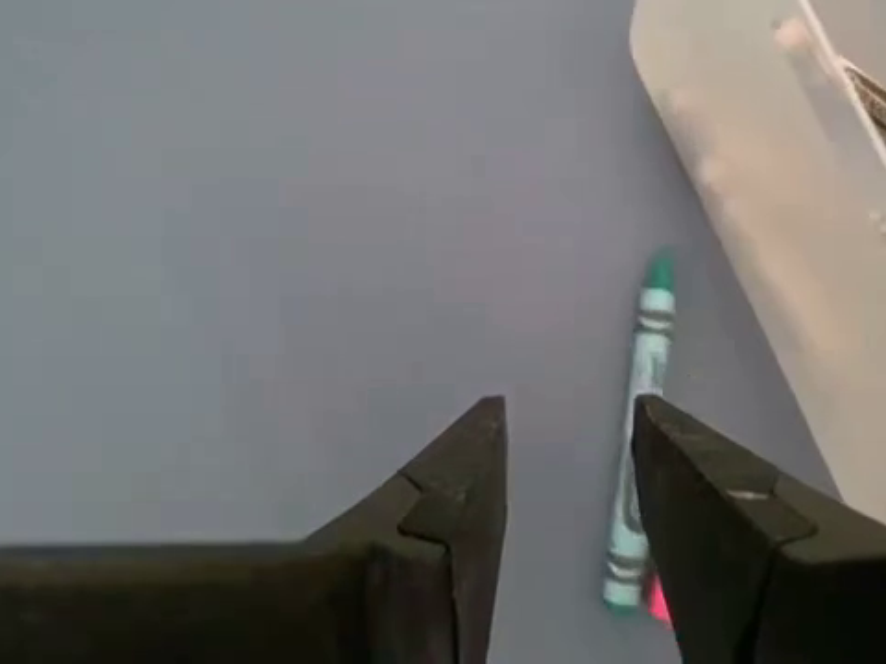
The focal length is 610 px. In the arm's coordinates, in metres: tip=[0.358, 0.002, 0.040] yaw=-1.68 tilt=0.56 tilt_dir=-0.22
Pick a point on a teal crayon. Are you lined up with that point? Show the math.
Teal crayon: at (652, 353)
Going straight down, the gripper lands at: (543, 436)
Offset right in the picture: about 0.028 m
Offset up in the picture: about 0.021 m
Picture right, in the arm's axes = (cos(yaw), sin(yaw)) = (cos(-1.68), sin(-1.68)) = (-0.109, -0.994)
Picture up, in the arm's axes = (-sin(yaw), cos(yaw)) = (0.994, -0.109)
Move = offset right * picture right + offset up * picture up = 0.028 * (-0.109, -0.994) + 0.021 * (0.994, -0.109) = (0.018, -0.030) m
Goal = tip + move = (0.358, 0.002) + (0.018, -0.030) = (0.376, -0.028) m
Distance to move = sqrt(0.018^2 + (-0.030)^2) = 0.035 m
Lined up (within 0.02 m)? 0.035 >= 0.02, so no
